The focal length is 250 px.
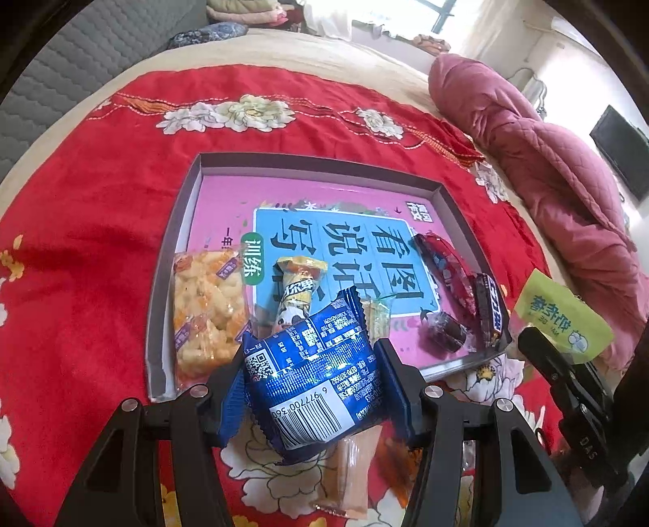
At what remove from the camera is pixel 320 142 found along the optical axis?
0.30 metres

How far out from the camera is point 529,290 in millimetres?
121

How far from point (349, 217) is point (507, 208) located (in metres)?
0.42

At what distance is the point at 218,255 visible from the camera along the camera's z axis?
0.514ft

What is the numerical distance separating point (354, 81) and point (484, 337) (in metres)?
0.69

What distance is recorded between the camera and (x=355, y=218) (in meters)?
0.25

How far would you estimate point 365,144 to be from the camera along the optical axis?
32.8cm

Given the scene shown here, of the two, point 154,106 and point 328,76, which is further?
point 328,76

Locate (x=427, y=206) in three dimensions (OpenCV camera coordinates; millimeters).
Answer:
(142, -94, 298)

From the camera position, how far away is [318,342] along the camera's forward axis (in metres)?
0.10

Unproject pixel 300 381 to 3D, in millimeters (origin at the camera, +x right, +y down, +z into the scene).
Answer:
(-7, 39, 89)

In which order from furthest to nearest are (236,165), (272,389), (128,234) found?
(236,165) > (128,234) > (272,389)

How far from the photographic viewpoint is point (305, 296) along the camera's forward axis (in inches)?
5.99

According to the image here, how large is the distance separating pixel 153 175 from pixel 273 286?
181 millimetres

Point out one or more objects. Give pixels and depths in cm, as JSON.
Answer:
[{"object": "small yellow candy", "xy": [377, 320], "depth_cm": 16.9}, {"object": "red bar", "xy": [444, 266], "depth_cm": 23.1}, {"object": "orange wrapped snack", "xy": [353, 466], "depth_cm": 11.6}, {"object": "yellow wrapped bar", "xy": [298, 288], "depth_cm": 15.5}, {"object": "black bar", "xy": [493, 310], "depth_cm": 19.2}, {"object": "dark candy", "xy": [444, 330], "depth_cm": 17.7}]

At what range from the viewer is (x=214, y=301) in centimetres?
14.0

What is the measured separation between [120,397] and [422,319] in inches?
9.49

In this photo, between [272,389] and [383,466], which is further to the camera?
[383,466]
